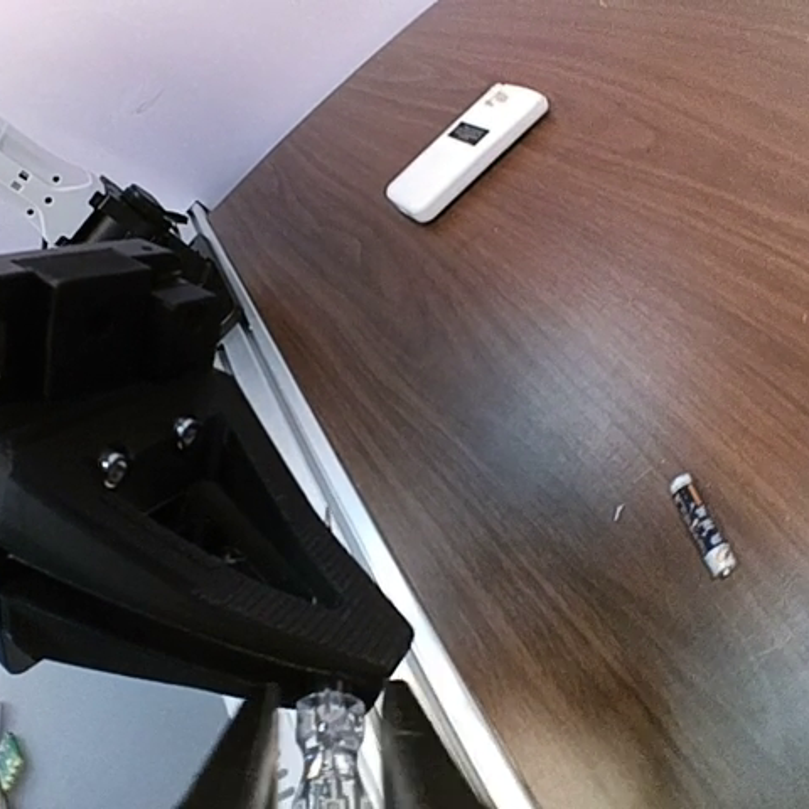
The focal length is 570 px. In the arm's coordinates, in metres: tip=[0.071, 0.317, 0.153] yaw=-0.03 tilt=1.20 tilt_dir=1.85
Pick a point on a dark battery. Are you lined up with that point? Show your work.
Dark battery: at (713, 548)
Going straight down, the gripper lands at: (329, 707)
Error right in the picture ≈ 0.070 m
Error up in the picture ≈ 0.048 m
Picture right, in the arm's axes = (cos(yaw), sin(yaw)) = (cos(-0.03), sin(-0.03)) = (1.000, -0.030)
Picture up, in the arm's axes = (-sin(yaw), cos(yaw)) = (0.030, 1.000)
Move = error right · picture right + error up · picture up = 0.070 · (1.000, -0.030) + 0.048 · (0.030, 1.000) = (0.071, 0.046) m
Target = tip + move = (0.071, 0.317) + (0.071, 0.046) = (0.142, 0.363) m
Distance to move = √(0.071² + 0.046²) = 0.085 m
Lined up (within 0.02 m)? 0.085 ≥ 0.02, so no
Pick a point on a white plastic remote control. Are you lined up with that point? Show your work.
White plastic remote control: at (474, 142)
Going straight down, the gripper lands at: (329, 707)
Error right in the picture ≈ 0.044 m
Error up in the picture ≈ 0.347 m
Picture right, in the arm's axes = (cos(yaw), sin(yaw)) = (cos(-0.03), sin(-0.03)) = (1.000, -0.030)
Picture up, in the arm's axes = (-sin(yaw), cos(yaw)) = (0.030, 1.000)
Move = error right · picture right + error up · picture up = 0.044 · (1.000, -0.030) + 0.347 · (0.030, 1.000) = (0.054, 0.346) m
Target = tip + move = (0.071, 0.317) + (0.054, 0.346) = (0.125, 0.663) m
Distance to move = √(0.054² + 0.346²) = 0.350 m
Lined up (within 0.02 m)? 0.350 ≥ 0.02, so no
